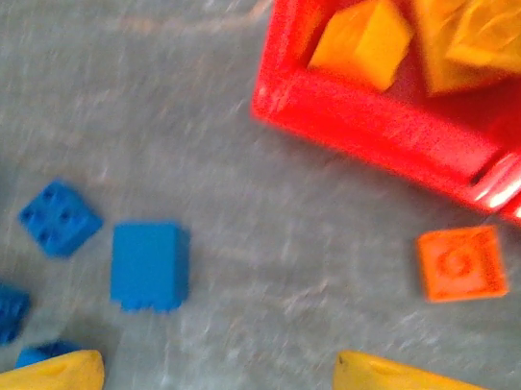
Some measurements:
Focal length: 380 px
Robot gripper question: is the small orange plate at (x=461, y=264) within 20 cm of the fingertips in a straight line? Return JSON. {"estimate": true}
in the photo, which way should the gripper shift sideways to get in line with the orange lego at (x=361, y=48)? Return JSON. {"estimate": "right"}
From the wrist camera's view, toward which side should the yellow brick at (x=438, y=16) be moved to get in line with the gripper? Return JSON. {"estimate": "left"}
